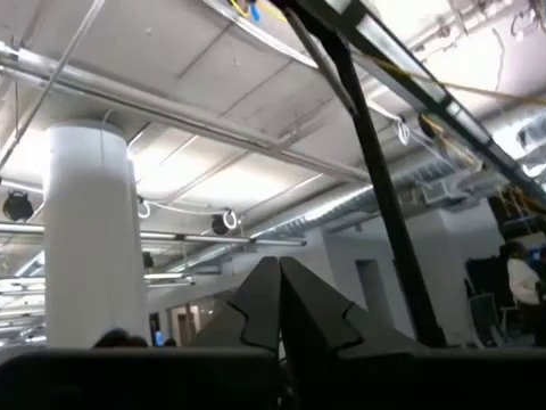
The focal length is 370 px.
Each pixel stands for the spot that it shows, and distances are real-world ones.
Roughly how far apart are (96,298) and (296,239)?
3807mm

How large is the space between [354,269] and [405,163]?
1.852 m

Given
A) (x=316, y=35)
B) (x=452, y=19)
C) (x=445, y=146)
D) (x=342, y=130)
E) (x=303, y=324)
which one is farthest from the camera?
(x=445, y=146)

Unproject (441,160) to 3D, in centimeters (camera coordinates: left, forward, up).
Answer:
(-213.8, 483.7, 57.0)

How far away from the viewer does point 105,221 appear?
291.0 centimetres

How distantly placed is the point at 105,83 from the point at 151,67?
36.2 cm

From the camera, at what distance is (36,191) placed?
3.605 metres

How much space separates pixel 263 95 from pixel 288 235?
10.260ft

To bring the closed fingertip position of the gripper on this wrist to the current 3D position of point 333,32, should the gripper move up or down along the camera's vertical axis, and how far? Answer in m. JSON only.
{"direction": "up", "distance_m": 0.470}

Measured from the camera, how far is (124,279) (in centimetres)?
286.6

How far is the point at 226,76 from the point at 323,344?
316.4 centimetres

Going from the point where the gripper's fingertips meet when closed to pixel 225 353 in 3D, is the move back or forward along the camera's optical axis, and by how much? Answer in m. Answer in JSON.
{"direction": "back", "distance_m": 0.074}

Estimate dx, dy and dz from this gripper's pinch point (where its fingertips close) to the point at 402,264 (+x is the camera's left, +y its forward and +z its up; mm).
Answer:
(-273, 701, -109)

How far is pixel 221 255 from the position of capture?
599.3 cm

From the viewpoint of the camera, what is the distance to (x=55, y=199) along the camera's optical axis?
2.893 meters

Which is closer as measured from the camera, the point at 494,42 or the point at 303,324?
the point at 303,324

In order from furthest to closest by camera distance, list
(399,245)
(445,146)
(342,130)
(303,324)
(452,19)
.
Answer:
(445,146)
(342,130)
(452,19)
(399,245)
(303,324)

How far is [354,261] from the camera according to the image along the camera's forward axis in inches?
231.17

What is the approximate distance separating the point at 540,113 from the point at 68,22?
4537mm

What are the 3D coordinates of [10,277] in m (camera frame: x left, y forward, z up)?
(3.636, 4.823, -1.003)

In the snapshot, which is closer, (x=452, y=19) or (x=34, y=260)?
(x=452, y=19)

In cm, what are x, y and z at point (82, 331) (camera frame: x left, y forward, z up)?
(138.2, 256.1, -92.0)

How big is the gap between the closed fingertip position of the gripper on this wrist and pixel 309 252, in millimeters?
5928

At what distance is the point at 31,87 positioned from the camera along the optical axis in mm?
2448

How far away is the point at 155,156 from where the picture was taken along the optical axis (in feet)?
12.630

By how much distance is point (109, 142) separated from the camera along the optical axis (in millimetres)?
3203

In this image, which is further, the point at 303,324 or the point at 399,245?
the point at 399,245
